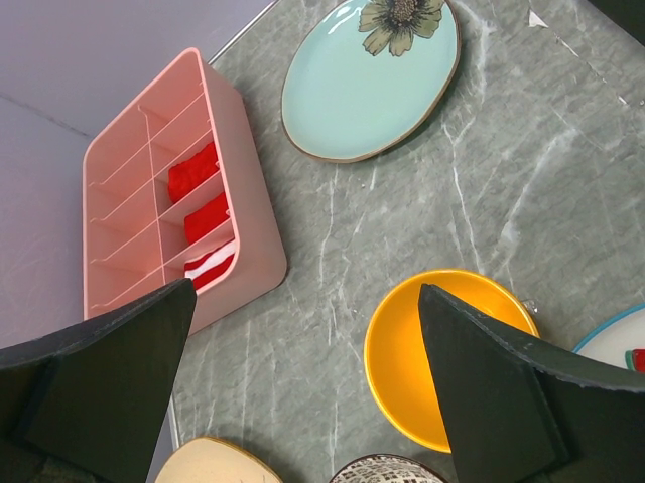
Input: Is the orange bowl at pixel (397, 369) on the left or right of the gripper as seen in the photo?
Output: right
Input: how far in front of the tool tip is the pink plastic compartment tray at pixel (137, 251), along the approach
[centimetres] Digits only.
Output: 21.2
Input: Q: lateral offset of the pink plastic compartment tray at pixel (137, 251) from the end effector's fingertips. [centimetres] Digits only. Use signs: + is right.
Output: -21.9
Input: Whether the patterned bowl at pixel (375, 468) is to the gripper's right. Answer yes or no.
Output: yes
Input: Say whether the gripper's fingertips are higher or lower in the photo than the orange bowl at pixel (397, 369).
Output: higher
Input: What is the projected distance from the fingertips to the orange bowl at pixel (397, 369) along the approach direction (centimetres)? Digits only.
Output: 2.8
